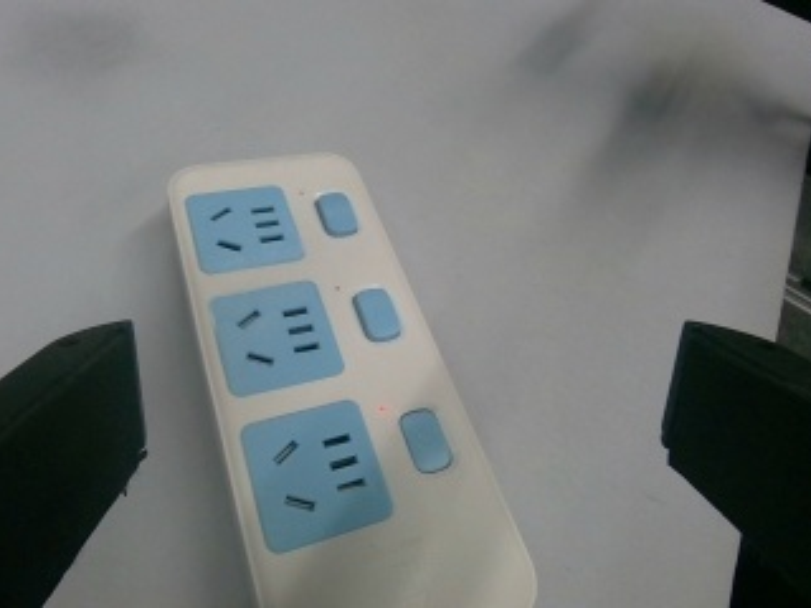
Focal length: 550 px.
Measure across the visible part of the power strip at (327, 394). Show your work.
Physical size ≈ 6.9 cm
Edges: (218, 420), (445, 368)
Apparent size = sqrt((445 - 218)^2 + (420 - 368)^2) = 233 px
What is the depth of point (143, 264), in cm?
20.6
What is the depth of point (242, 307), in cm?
16.8
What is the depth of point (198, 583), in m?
0.155
